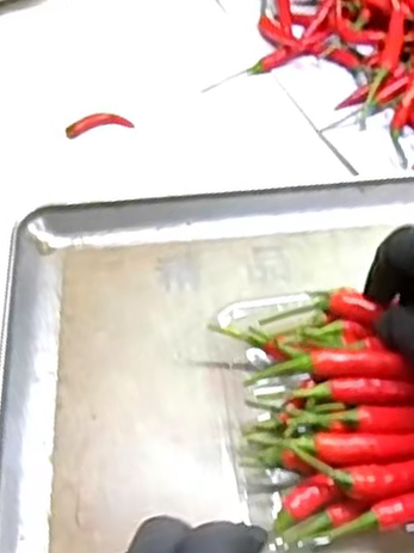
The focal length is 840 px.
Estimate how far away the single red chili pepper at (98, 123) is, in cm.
67.1
